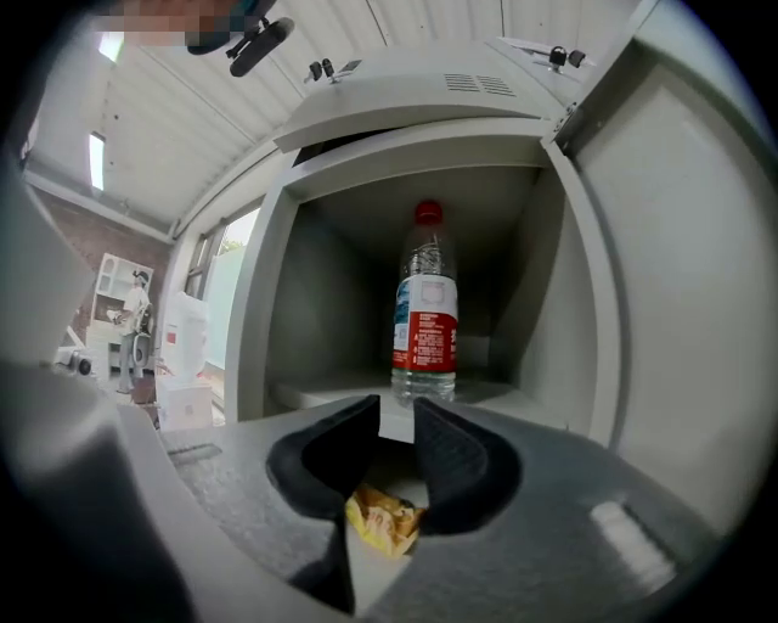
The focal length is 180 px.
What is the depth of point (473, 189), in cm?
17.9
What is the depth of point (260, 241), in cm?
15.1
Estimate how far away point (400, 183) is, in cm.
18.2
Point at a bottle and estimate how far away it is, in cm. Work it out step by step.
Pixel: (426, 310)
Opposite edges: (397, 303), (456, 305)
Size in pixels = √((456 − 397)² + (305 − 303)²) = 59 px
True size ≈ 5.8 cm
Distance = focal length × true size / size in pixels = 180 × 5.8 / 59 = 17.7 cm
